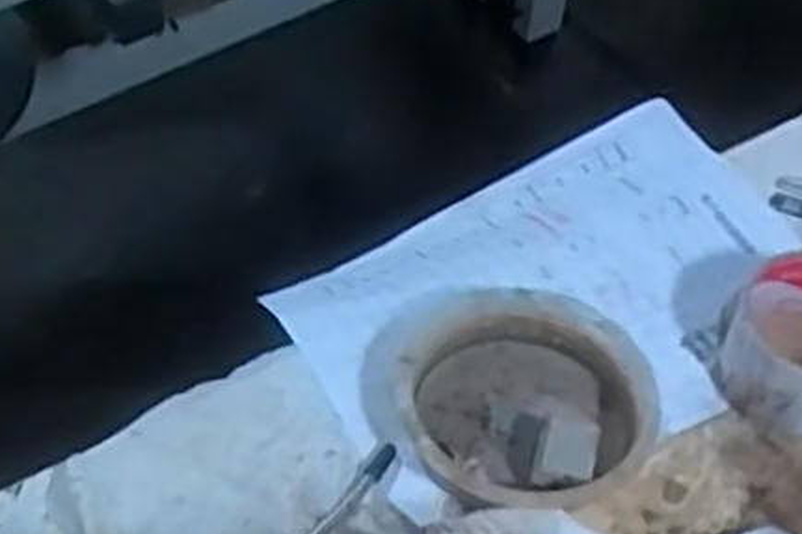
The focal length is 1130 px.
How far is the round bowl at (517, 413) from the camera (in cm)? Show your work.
Edge pixels: (392, 397), (658, 397)
Actual size ≈ 13.7 cm
Apparent size = 658 - 392 = 266 px
Depth = focal length · actual size / apparent size = 1130 · 13.7 / 266 = 58.2 cm
